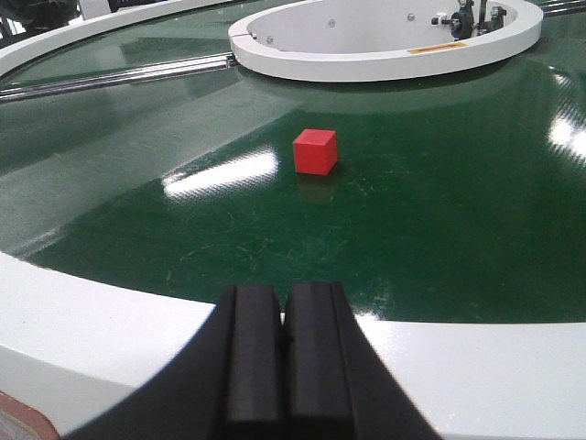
What's the 3D distance the red cube at pixel column 315, row 151 to the spot at pixel column 32, row 399? Tell me briefly.
Somewhere around 307 mm.
Given the spot at pixel column 208, row 25 and the red cube at pixel column 315, row 151, return the one farther from the camera. Tell me briefly.
The spot at pixel column 208, row 25, I'd say.
Tell me the distance between the spot at pixel column 301, row 225 and the spot at pixel column 463, row 412. Tell me briefly.
Straight line: 212 mm.
Give me the range from the camera to the spot at pixel column 301, row 225. Tell me briefly.
Close to 390 mm.
What depth does the camera see the spot at pixel column 150, row 59 at? Answer in a sentence.
I'd estimate 995 mm.
Measure the straight-line distance from the spot at pixel column 316, row 309 to the spot at pixel column 150, row 59. Tell me briefly.
Just about 998 mm.
Report the depth value at the spot at pixel column 463, row 412. Tell me briefly.
Maybe 201 mm.
